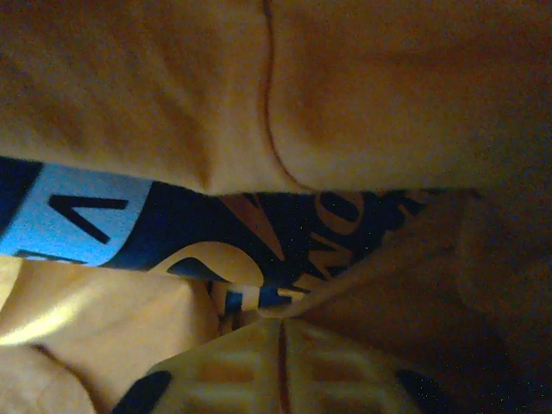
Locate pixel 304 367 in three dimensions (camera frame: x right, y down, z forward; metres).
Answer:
(0.005, 0.031, 0.065)

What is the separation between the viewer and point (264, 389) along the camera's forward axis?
0.058 m

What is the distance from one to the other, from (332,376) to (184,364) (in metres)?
0.031

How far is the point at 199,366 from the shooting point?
67mm

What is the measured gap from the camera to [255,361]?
69mm

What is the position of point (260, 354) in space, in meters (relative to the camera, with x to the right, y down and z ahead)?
(-0.004, 0.030, 0.070)

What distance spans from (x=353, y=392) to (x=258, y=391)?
17 mm

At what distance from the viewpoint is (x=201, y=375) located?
0.216 feet

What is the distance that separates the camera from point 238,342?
0.076m

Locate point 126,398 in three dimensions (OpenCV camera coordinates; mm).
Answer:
(-25, 32, 56)

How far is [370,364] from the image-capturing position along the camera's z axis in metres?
0.067

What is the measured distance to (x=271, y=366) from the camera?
66 mm

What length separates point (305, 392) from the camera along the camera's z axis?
5.8cm

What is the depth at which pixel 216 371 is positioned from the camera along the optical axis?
0.071 metres
